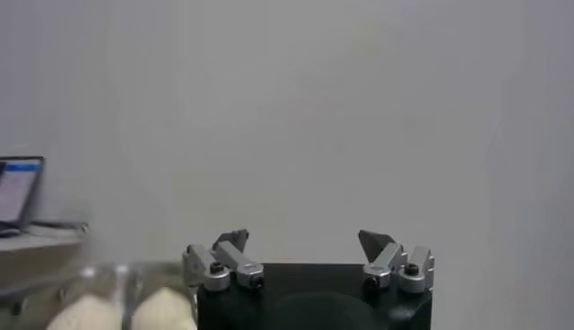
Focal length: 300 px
Operator: From where the camera stands, is the spot at [239, 36] or the spot at [482, 50] closer?
Robot: spot at [482, 50]
Operator: Please identify which of the spot at [291, 34] and the spot at [490, 65] is nearest the camera.
Robot: spot at [490, 65]
Operator: Estimate how far from the lens the spot at [449, 24] is. Use centimeters. Number only.
Robot: 52.6
